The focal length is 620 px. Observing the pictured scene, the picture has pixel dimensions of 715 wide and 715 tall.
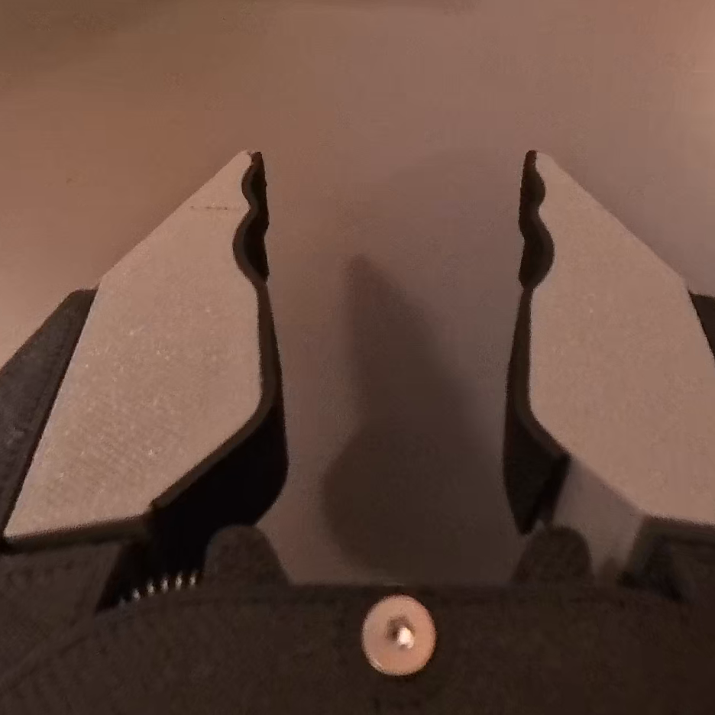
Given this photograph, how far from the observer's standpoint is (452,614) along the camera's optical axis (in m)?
0.057

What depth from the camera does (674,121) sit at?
0.644 feet

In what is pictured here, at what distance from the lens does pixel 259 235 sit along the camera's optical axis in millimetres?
110

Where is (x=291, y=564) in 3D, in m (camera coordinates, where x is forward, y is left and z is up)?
(0.163, 0.014, -0.045)

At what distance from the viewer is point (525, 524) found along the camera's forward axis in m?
0.085

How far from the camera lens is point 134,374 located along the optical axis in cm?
8.2

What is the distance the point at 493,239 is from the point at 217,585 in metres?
0.145

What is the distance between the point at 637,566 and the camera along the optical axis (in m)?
0.069

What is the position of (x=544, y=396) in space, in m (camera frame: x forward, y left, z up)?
(0.077, -0.023, -0.004)

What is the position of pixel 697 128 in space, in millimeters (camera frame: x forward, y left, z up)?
(196, -120, 81)

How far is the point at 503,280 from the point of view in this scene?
0.182m

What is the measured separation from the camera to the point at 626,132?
0.640 feet

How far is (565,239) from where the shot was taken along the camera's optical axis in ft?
0.323
